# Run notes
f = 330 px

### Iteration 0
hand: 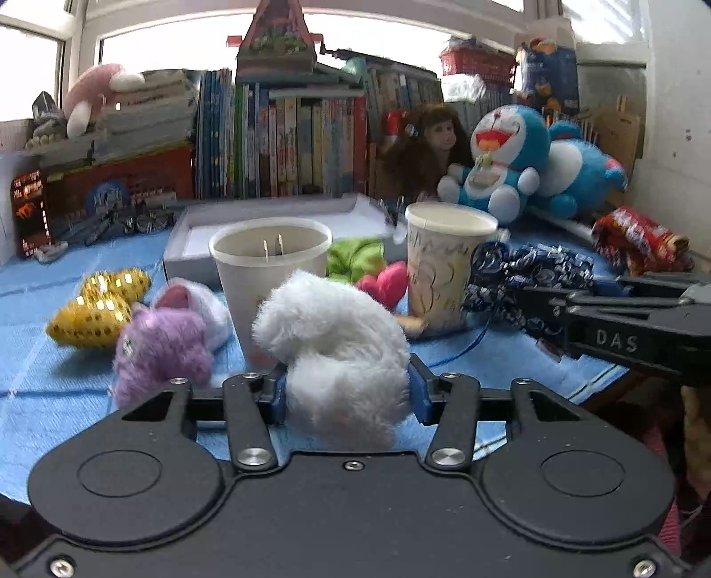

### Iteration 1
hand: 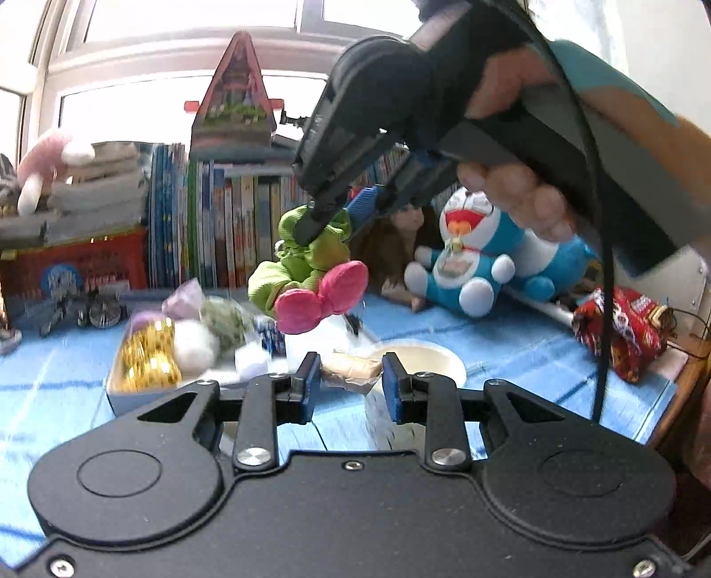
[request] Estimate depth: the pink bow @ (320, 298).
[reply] Roughly 8.4 inches.
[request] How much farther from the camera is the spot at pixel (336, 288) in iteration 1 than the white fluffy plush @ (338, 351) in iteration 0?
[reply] 3.4 inches.
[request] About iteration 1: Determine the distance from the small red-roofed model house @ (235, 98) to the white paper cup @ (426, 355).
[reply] Roughly 25.5 inches.
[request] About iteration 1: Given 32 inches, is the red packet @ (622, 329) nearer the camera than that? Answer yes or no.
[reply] Yes.
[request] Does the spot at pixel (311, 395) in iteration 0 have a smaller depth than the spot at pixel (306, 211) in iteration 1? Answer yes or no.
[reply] Yes.
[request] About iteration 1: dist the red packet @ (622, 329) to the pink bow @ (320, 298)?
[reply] Roughly 15.7 inches.
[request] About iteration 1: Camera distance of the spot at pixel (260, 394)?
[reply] Roughly 3.5 inches.
